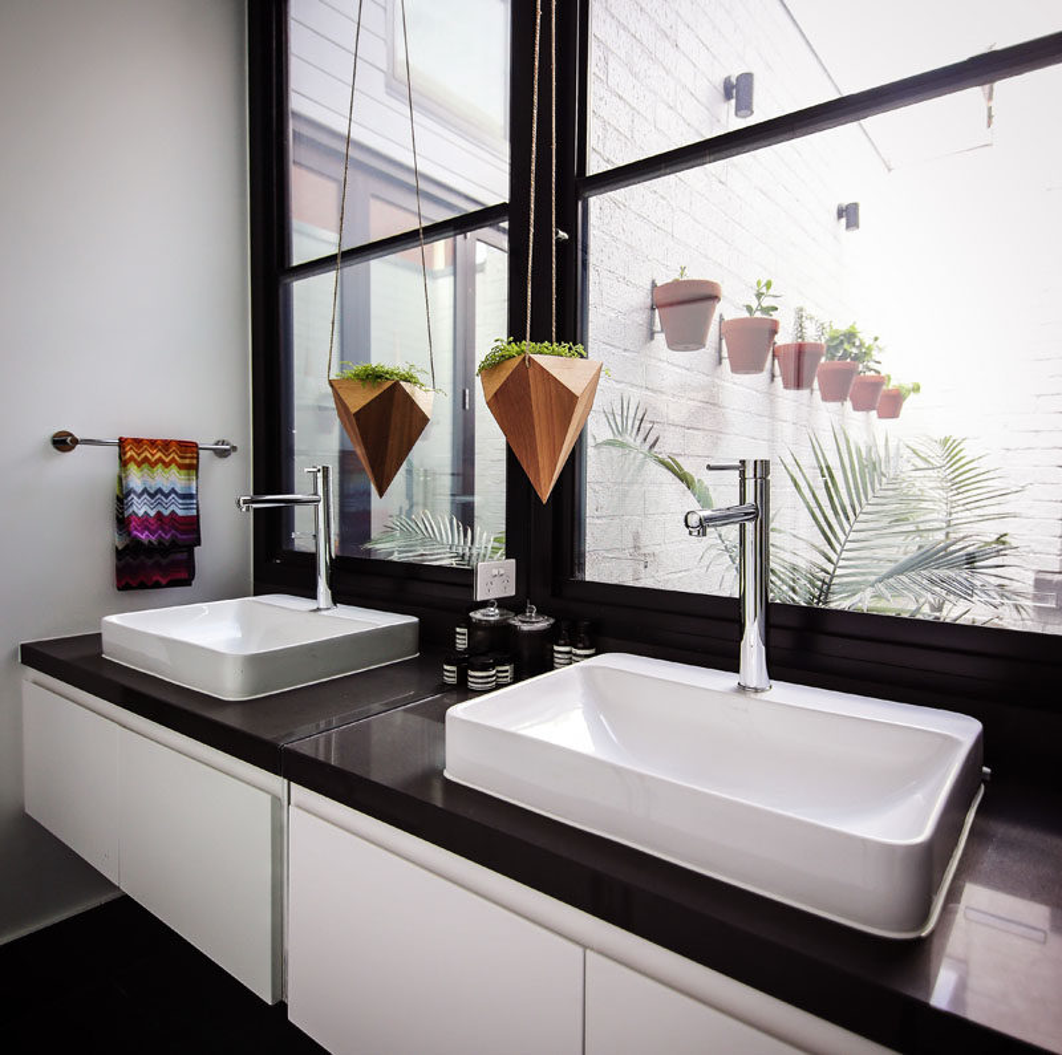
[INFO] the hanging wall planter at (539, 402) end-to-end length: 0.7 feet
[INFO] the hanging wall planter at (539, 402) distance from viewpoint: 4.4 feet
